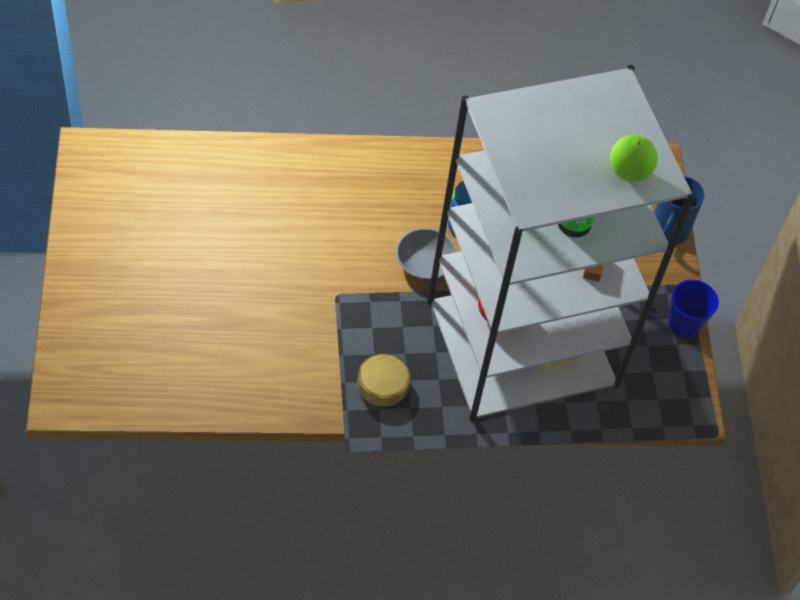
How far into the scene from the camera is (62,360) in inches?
101.14

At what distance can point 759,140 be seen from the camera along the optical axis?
378.3 cm

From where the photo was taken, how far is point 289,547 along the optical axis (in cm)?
312.5

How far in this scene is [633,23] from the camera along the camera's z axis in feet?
12.983

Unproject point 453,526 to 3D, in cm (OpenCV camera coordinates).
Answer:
(10.9, 45.9, 317.7)

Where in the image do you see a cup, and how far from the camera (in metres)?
[691, 307], 2.701 metres

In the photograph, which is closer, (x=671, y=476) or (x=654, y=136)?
(x=654, y=136)

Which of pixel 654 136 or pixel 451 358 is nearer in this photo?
pixel 654 136

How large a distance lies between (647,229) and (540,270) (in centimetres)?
18.1

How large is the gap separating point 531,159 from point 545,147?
1.20 inches

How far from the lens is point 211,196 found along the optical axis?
9.083 feet

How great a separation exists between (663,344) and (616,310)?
18.0 centimetres

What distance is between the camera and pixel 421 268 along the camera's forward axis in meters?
2.715

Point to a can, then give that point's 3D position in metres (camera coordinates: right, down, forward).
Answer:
(383, 380), at (-0.027, 0.131, 2.554)

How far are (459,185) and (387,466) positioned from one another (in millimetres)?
778

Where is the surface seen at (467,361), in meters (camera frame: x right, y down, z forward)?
(0.113, 0.103, 2.618)

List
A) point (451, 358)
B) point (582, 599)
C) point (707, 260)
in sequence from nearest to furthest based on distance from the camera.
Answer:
point (451, 358)
point (582, 599)
point (707, 260)

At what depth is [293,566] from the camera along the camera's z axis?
310.4 cm

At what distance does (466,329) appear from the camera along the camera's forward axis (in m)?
2.494
